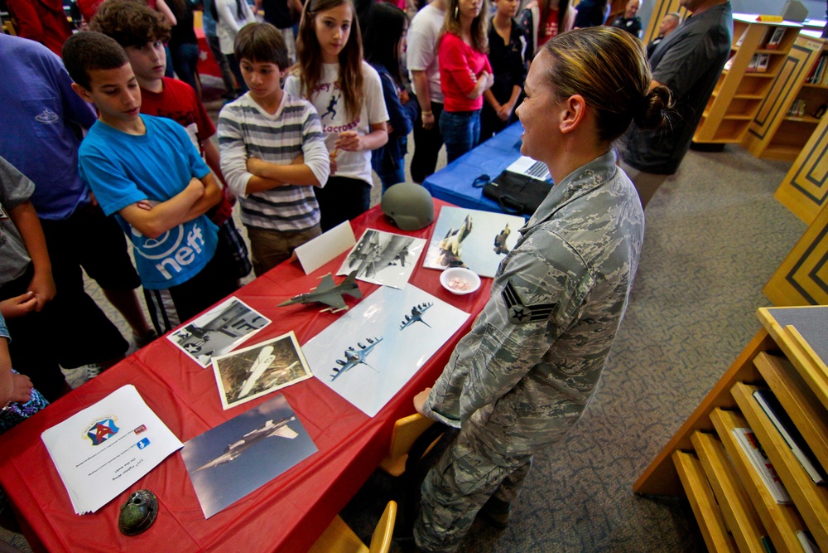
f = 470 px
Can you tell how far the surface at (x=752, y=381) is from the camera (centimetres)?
That's 125.6 cm.
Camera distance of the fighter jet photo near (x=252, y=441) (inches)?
41.3 in or so.
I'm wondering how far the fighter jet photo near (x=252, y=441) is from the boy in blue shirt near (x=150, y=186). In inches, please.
Best guess: 31.4 in.
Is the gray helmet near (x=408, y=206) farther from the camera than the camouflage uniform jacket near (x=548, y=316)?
yes
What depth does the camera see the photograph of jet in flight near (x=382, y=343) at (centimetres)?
Maybe 127.0 cm.
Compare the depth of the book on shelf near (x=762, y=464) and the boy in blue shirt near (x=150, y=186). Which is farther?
The boy in blue shirt is the farther one.
